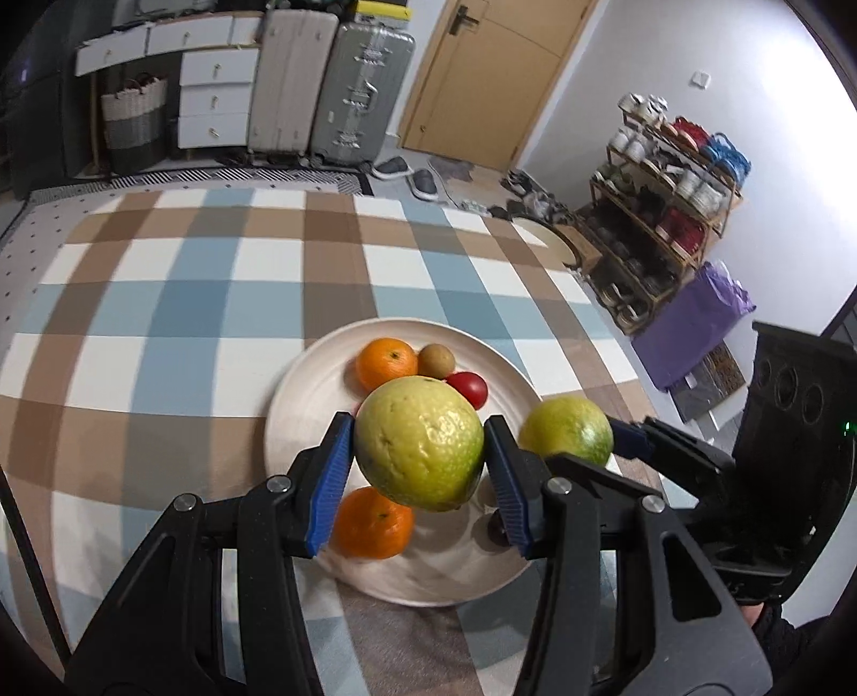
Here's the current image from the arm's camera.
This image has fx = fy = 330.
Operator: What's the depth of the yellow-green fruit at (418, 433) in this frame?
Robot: The yellow-green fruit at (418, 433) sits 9.9 cm from the camera.
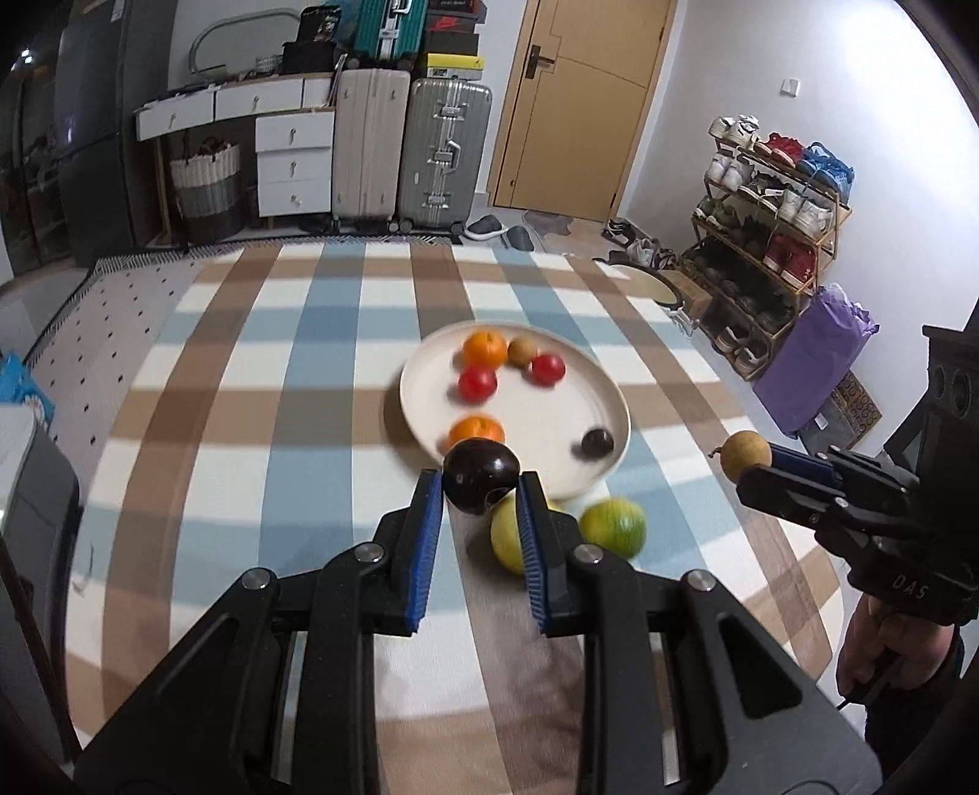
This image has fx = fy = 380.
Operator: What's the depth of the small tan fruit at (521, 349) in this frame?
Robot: The small tan fruit at (521, 349) sits 36.0 cm from the camera.
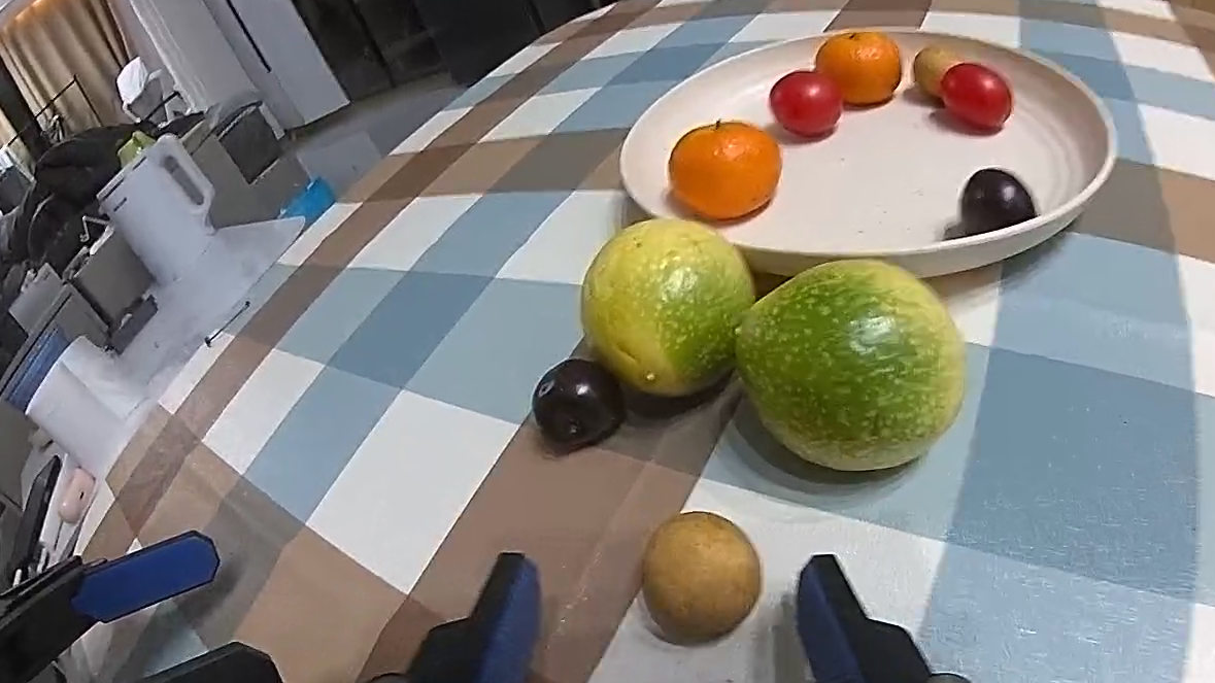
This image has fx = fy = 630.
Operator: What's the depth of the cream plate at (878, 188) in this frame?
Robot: The cream plate at (878, 188) sits 22.1 cm from the camera.
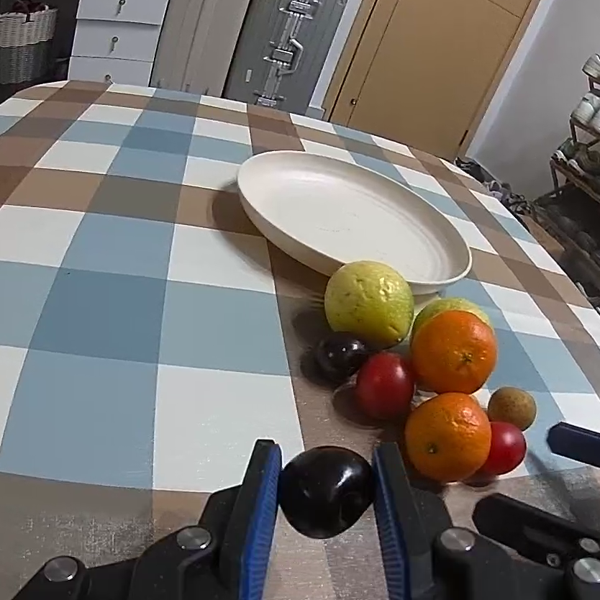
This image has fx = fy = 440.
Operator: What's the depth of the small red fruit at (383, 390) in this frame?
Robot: The small red fruit at (383, 390) sits 20.6 cm from the camera.
